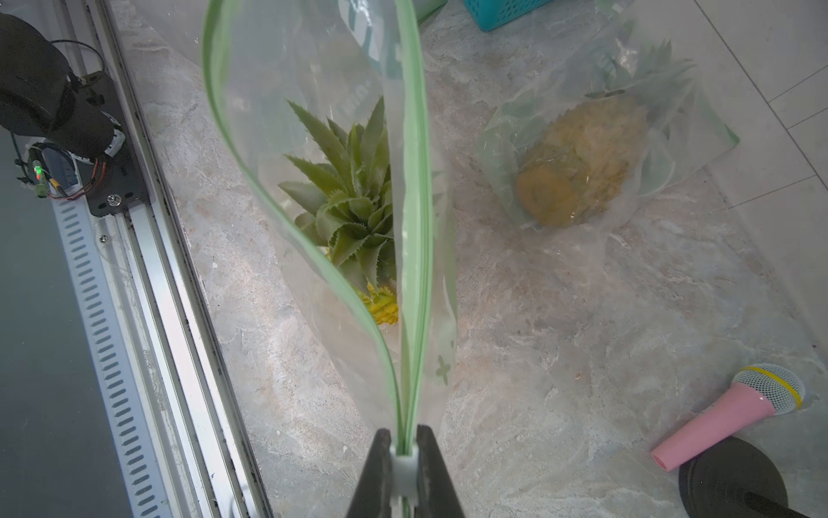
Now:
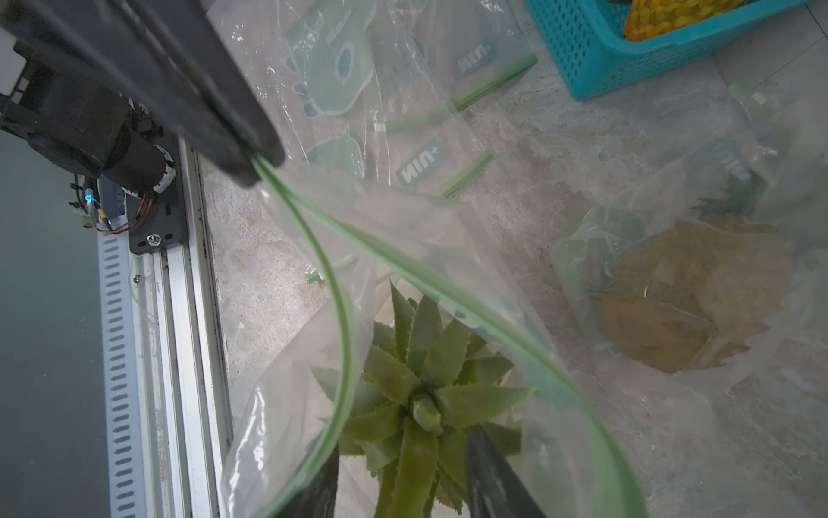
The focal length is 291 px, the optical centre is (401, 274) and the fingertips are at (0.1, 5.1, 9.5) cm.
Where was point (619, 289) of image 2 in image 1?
[528, 166]
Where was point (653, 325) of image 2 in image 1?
[552, 184]
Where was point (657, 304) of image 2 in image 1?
[551, 164]
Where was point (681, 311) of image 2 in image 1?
[567, 164]
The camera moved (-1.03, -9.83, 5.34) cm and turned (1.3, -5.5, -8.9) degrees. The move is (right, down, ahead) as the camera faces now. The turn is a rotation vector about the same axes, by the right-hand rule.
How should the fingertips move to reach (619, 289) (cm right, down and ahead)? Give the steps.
In image 1: (528, 166)
Lens distortion: small, but non-square pixels can throw off triangulation
Depth by eye ≈ 26.2 cm
Right of the camera = (x - centre x) · depth / focal length = (619 - 401) · 26.2 / 291 = 19.6 cm
Down from the camera = (y - centre y) · depth / focal length = (289 - 274) · 26.2 / 291 = 1.4 cm
Offset = (right, down, depth) - fingertips = (19.6, 1.4, 26.2) - (0.1, 5.1, 9.5) = (19.5, -3.7, 16.7) cm
Between the fingers? no
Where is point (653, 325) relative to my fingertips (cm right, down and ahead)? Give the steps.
In image 1: (552, 184)
Lens distortion: small, but non-square pixels can throw off triangulation
Depth by eye ≈ 25.2 cm
Right of the camera ≈ 22.0 cm
Down from the camera ≈ 4.1 cm
Offset = (right, down, depth) - fingertips = (22.0, 4.1, 25.2) - (0.1, 5.1, 9.5) = (21.9, -1.0, 15.7) cm
Between the fingers? no
